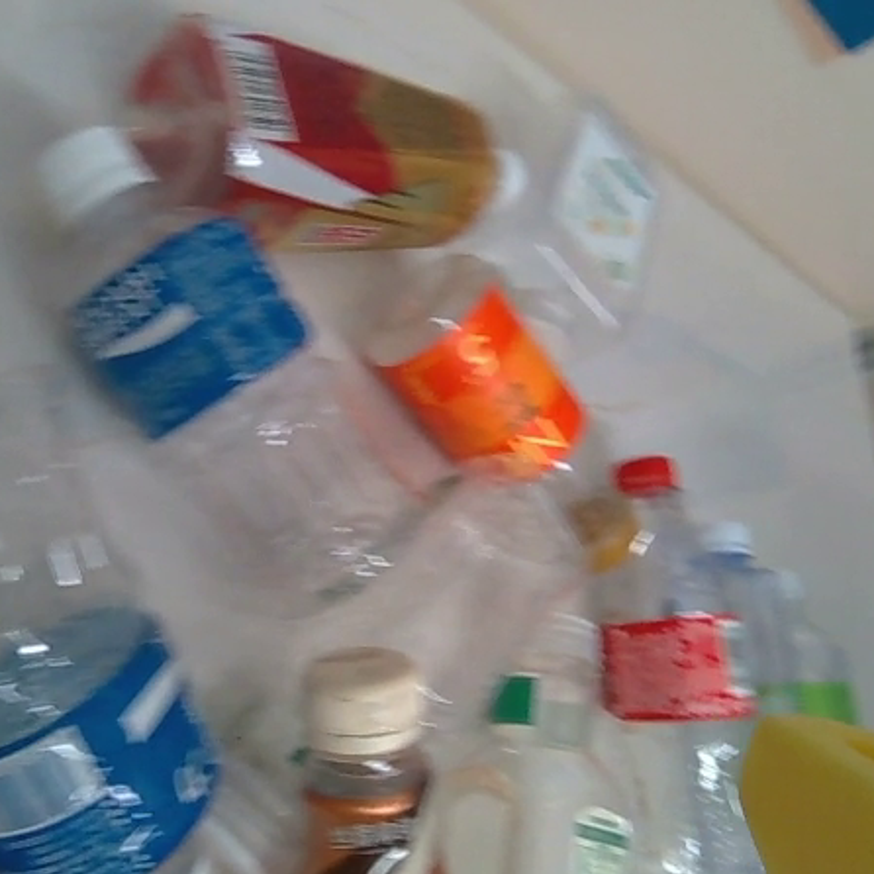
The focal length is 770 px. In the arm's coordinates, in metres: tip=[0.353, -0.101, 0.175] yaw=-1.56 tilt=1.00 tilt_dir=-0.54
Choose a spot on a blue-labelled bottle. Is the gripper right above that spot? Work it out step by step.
Blue-labelled bottle: pixel (79, 786)
Spot straight below the gripper: (74, 755)
Gap right in the picture ≈ 0.003 m
Gap up in the picture ≈ -0.006 m
Picture right, in the arm's axes = (cos(yaw), sin(yaw)) = (cos(-1.56), sin(-1.56)) = (0.011, -1.000)
Picture up, in the arm's axes = (-sin(yaw), cos(yaw)) = (1.000, 0.011)
Move = gap right × picture right + gap up × picture up = 0.003 × (0.011, -1.000) + (-0.006) × (1.000, 0.011) = (-0.006, -0.003) m
Target = tip + move = (0.353, -0.101) + (-0.006, -0.003) = (0.347, -0.104) m
Distance to move = √((-0.006)² + (-0.003)²) = 0.007 m
Lined up (within 0.02 m)? 0.007 < 0.02, so yes
